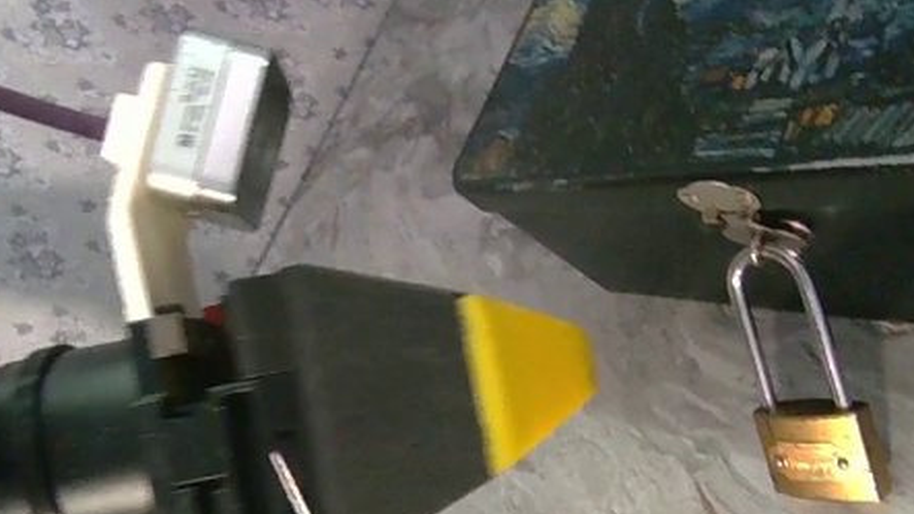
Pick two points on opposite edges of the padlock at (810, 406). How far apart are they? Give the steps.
Physical size: about 7.2 cm
Edge pixels: (759, 243), (839, 499)
Size in the image = sqrt((839 - 759)^2 + (499 - 243)^2) = 268 px
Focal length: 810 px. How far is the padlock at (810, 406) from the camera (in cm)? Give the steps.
Depth = focal length * physical size / size in the image = 810 * 7.2 / 268 = 21.8 cm
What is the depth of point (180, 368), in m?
0.176
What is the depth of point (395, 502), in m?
0.150
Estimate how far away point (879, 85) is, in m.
0.168
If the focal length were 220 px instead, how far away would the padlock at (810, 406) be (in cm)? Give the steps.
Depth = focal length * physical size / size in the image = 220 * 7.2 / 268 = 5.9 cm
